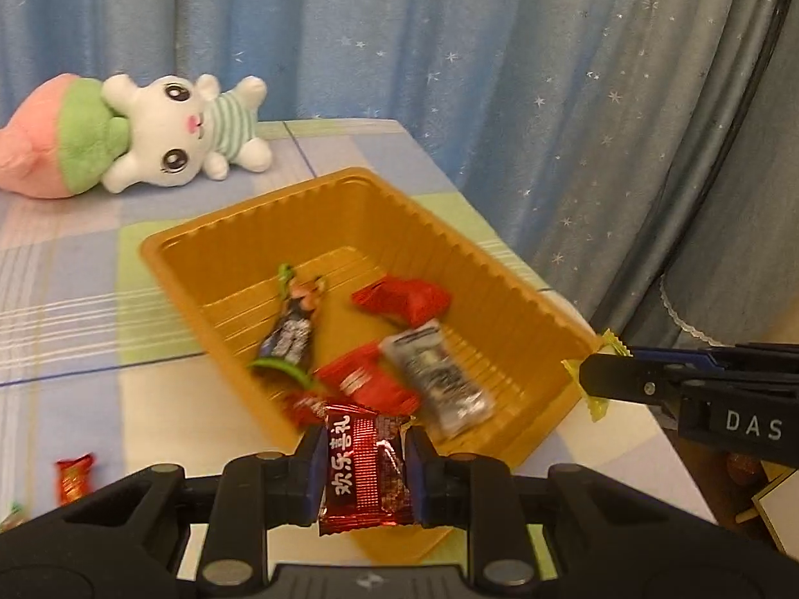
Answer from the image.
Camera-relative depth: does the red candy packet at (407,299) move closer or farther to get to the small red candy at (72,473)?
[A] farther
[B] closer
[B] closer
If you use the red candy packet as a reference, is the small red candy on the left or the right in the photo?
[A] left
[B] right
[A] left
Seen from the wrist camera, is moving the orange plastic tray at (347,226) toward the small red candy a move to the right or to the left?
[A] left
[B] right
[A] left
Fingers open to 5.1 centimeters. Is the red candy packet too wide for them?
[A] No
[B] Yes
[A] No
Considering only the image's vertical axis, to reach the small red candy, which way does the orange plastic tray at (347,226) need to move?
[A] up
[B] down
[B] down
